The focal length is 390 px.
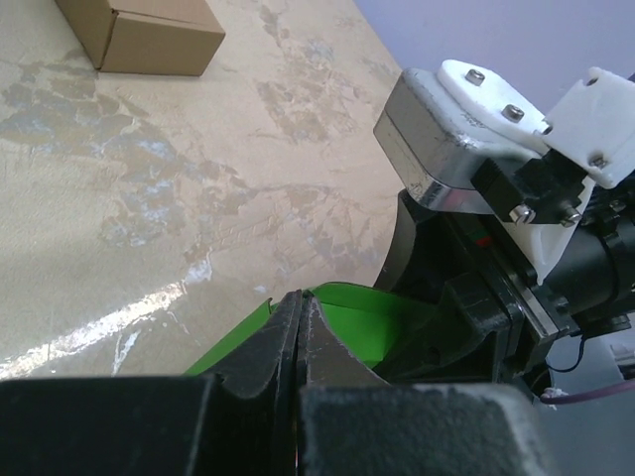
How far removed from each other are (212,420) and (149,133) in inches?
11.56

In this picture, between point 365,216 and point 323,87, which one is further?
point 323,87

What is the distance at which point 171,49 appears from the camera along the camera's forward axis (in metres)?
0.30

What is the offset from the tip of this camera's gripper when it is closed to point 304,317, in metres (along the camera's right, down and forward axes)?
(0.002, -0.001, -0.031)

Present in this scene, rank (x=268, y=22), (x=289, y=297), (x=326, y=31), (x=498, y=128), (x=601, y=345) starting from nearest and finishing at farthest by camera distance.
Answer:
1. (x=498, y=128)
2. (x=289, y=297)
3. (x=268, y=22)
4. (x=326, y=31)
5. (x=601, y=345)

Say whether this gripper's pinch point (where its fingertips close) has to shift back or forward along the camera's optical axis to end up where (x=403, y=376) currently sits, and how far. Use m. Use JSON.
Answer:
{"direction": "forward", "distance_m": 0.030}

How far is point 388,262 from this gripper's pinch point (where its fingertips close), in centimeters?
6.1

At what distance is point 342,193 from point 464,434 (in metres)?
0.38

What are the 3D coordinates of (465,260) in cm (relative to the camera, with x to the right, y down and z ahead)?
(5.3, 0.7, 14.5)

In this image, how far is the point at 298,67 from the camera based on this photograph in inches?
18.34

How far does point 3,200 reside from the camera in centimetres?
20.8

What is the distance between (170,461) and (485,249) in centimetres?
13.5

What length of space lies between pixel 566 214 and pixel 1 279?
24.5cm

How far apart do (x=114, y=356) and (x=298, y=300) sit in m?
0.13

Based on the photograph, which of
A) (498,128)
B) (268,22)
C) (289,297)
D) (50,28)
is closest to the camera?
(498,128)

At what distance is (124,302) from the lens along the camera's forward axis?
0.22 m

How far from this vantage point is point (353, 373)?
0.08m

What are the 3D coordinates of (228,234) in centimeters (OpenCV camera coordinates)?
(-7.2, -0.5, 29.2)

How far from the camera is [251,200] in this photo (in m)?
0.32

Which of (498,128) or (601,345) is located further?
(601,345)

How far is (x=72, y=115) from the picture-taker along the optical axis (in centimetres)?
25.6

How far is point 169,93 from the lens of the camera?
1.046ft

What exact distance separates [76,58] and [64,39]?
0.056 ft

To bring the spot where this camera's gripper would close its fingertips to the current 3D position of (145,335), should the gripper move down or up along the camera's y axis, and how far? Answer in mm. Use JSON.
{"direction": "down", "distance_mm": 30}

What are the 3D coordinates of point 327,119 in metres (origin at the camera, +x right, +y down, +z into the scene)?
(0.005, -0.143, 0.455)

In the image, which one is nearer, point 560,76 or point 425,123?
point 425,123

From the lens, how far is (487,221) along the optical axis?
145 millimetres
